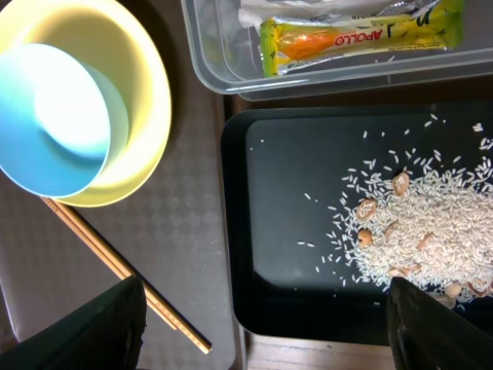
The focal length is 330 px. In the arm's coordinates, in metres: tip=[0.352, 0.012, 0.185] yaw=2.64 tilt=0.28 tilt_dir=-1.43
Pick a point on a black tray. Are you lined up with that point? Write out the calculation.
Black tray: pixel (291, 148)
Going straight down, the gripper lands at: (302, 179)
Error right in the picture ≈ -0.010 m
Error up in the picture ≈ 0.026 m
Picture right, in the arm's axes = (cos(yaw), sin(yaw)) = (cos(2.64), sin(2.64)) = (-0.877, 0.481)
Picture up, in the arm's axes = (-sin(yaw), cos(yaw)) = (-0.481, -0.877)
Move = error right × picture right + error up × picture up = -0.010 × (-0.877, 0.481) + 0.026 × (-0.481, -0.877) = (-0.004, -0.028) m
Target = tip + move = (0.352, 0.012) + (-0.004, -0.028) = (0.348, -0.016) m
Length of the move = √((-0.004)² + (-0.028)²) = 0.028 m
Lined up (within 0.02 m)? 0.028 ≥ 0.02, so no
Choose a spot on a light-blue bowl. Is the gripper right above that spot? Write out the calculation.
Light-blue bowl: pixel (51, 108)
Going straight down, the gripper lands at: (302, 179)
Error right in the picture ≈ -0.230 m
Error up in the picture ≈ 0.060 m
Picture right, in the arm's axes = (cos(yaw), sin(yaw)) = (cos(2.64), sin(2.64)) = (-0.877, 0.481)
Picture up, in the arm's axes = (-sin(yaw), cos(yaw)) = (-0.481, -0.877)
Move = error right × picture right + error up × picture up = -0.230 × (-0.877, 0.481) + 0.060 × (-0.481, -0.877) = (0.173, -0.163) m
Target = tip + move = (0.352, 0.012) + (0.173, -0.163) = (0.525, -0.151) m
Length of the move = √(0.173² + (-0.163)²) = 0.238 m
Lined up (within 0.02 m)? 0.238 ≥ 0.02, so no
